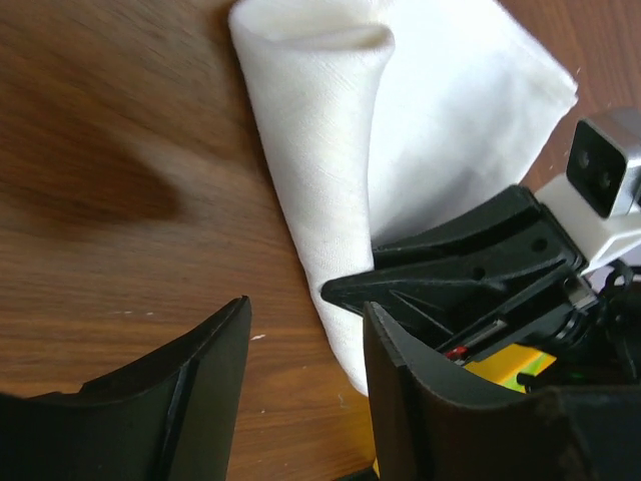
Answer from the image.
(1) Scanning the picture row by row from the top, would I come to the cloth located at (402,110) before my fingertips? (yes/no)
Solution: yes
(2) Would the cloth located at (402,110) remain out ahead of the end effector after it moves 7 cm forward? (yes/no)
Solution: yes
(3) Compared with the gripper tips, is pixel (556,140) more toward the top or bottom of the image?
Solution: top
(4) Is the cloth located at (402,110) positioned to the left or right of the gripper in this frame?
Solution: right
